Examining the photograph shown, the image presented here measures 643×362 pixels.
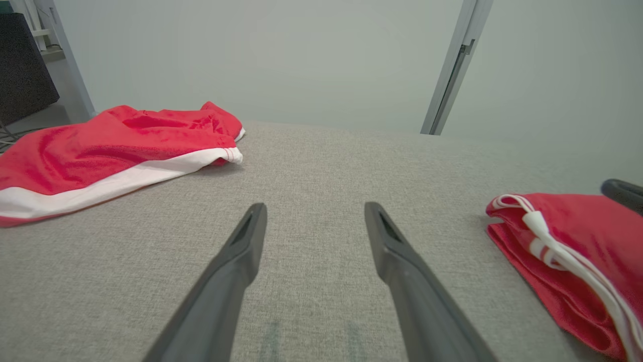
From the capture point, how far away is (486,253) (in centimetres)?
20.4

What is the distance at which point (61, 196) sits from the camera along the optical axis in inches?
8.52

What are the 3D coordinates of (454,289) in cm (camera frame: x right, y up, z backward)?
(9.7, -7.2, -17.7)

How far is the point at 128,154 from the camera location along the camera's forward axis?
0.806ft

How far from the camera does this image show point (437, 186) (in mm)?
278

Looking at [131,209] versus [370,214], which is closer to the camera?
[370,214]

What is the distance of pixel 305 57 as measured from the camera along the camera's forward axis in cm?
63.5

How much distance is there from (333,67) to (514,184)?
517 millimetres

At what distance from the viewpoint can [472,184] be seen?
0.287m

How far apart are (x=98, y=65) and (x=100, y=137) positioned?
628mm

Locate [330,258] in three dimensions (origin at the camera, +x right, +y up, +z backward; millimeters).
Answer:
(7, -52, -190)

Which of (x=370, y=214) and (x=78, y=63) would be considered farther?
(x=78, y=63)

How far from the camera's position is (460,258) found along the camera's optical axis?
199 mm

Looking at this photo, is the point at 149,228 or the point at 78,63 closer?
the point at 149,228

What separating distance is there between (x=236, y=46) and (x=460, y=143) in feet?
1.900

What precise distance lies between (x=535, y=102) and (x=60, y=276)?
3.292 ft

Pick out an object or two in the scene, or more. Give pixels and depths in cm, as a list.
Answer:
- garment (578,237): 18.2 cm

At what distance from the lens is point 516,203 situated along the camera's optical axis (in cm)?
19.9
